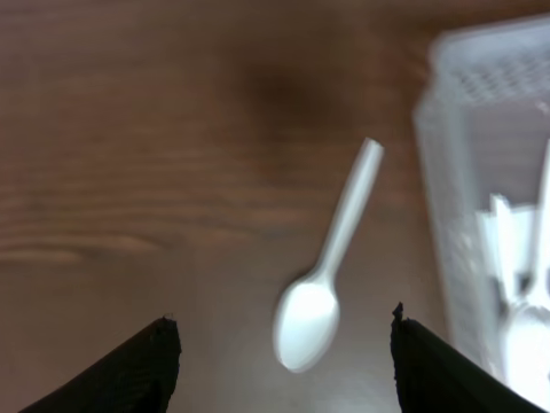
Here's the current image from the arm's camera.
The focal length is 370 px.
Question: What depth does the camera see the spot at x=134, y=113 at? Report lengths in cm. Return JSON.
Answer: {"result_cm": 28.9}

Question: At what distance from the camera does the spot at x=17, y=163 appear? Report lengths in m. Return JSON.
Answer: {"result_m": 0.295}

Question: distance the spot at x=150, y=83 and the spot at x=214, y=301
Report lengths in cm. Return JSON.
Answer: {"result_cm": 17.3}

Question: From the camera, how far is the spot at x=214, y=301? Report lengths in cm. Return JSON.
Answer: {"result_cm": 27.3}

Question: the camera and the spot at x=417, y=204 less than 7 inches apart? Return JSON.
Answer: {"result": false}

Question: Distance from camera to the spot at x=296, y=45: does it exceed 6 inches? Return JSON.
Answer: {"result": true}

